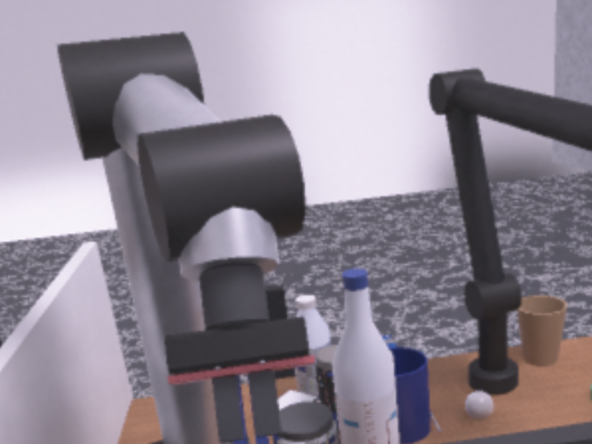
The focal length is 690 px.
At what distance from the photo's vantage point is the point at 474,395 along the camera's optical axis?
996mm

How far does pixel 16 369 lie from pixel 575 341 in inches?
36.67

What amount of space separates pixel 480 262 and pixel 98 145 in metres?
0.626

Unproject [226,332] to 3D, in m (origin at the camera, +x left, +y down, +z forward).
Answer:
(0.052, 0.084, 0.522)

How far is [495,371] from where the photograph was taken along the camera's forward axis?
1.068m

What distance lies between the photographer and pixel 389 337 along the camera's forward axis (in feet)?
3.802

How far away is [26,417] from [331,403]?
40.4 cm

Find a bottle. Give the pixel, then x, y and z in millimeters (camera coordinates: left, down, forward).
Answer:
(363, 377), at (-80, 185, 802)

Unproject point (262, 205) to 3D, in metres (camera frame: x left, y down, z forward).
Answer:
(0.026, -0.012, 0.541)

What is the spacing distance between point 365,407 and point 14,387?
39.0 cm

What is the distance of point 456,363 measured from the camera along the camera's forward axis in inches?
46.58

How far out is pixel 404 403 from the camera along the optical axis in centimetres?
94.6

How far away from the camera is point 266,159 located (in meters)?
0.539

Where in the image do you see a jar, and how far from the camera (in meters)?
(305, 435), 0.857 meters

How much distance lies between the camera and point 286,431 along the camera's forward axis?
34.04 inches

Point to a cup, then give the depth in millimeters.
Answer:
[541,328], 1109 millimeters

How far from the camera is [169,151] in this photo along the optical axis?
52.6 cm
